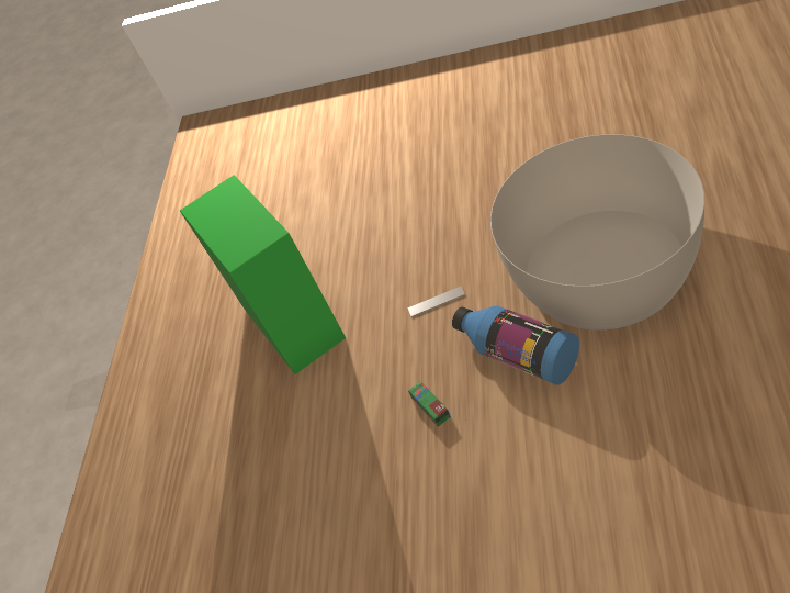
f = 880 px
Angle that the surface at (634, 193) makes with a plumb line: 20°
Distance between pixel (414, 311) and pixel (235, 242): 26.7 cm
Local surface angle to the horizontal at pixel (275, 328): 90°
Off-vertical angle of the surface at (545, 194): 14°
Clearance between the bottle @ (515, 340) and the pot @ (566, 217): 1.7 cm
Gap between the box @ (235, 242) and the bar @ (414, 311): 9.3 cm
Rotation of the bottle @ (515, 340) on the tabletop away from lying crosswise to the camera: 36°
